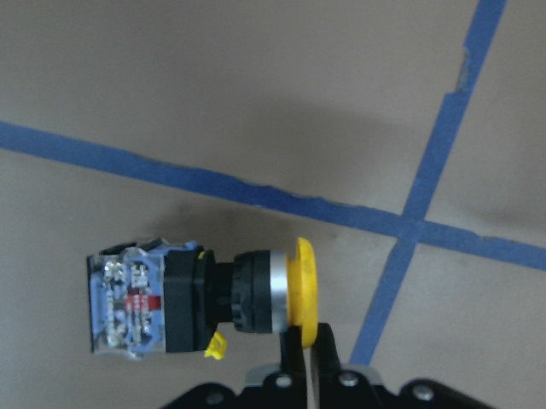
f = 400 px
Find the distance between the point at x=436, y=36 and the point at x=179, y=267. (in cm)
11.9 cm

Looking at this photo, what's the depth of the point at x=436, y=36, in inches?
5.5 in

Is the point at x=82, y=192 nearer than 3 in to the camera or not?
No

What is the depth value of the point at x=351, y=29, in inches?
5.4 in

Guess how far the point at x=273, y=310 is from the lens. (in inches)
5.0 in

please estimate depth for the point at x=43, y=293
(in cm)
16.6 cm

